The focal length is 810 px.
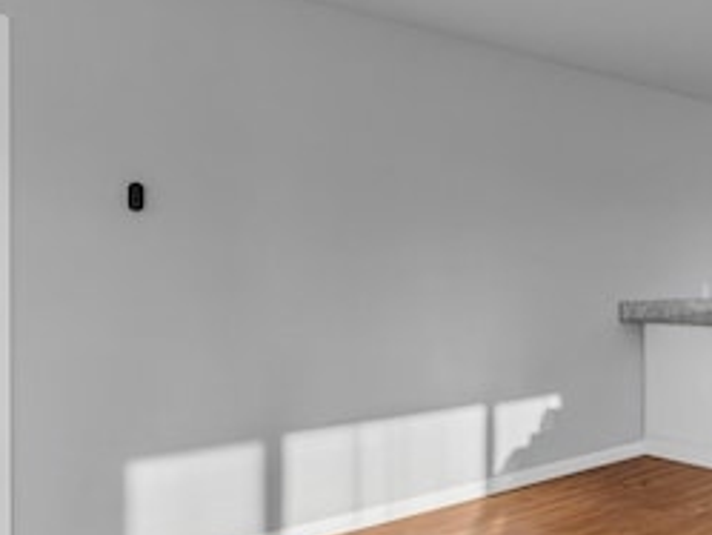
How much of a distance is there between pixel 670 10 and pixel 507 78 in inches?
45.6

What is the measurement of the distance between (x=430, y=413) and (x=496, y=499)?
676 mm

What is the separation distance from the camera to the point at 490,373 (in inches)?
185

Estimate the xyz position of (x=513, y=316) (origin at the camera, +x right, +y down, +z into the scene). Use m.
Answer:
(0.96, 0.29, 4.79)

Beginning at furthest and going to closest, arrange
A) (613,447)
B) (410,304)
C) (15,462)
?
(613,447)
(410,304)
(15,462)

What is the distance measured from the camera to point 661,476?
4.81 m

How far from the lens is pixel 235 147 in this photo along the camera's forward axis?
13.2 ft

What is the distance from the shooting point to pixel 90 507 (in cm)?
367

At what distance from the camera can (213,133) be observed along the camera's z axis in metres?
3.97

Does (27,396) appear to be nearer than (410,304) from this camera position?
Yes

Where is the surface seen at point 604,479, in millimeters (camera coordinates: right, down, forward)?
(1562, 1336, 4852)

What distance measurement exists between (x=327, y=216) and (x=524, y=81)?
160 centimetres

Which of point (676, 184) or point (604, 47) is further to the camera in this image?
point (676, 184)

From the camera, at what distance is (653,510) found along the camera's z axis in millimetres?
4130

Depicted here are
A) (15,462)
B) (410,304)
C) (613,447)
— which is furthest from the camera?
(613,447)

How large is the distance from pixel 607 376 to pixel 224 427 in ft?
8.47

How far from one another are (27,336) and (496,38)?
2.74 meters

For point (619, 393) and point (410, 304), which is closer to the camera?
point (410, 304)

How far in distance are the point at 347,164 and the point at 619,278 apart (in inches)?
84.6

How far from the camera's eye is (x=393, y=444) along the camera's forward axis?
14.2 feet

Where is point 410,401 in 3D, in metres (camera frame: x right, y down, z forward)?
(0.32, 0.72, 4.40)

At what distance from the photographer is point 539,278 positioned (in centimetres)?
491

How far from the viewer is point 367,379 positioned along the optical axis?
4.29m
